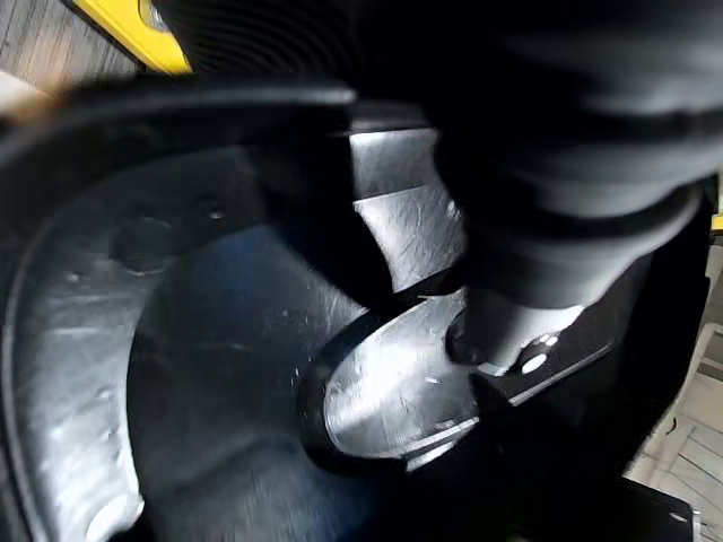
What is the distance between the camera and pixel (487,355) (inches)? 4.0
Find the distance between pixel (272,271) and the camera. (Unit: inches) 4.6
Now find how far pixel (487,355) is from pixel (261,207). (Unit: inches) 2.9
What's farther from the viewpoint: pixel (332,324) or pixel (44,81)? pixel (44,81)
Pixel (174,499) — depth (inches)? 5.0
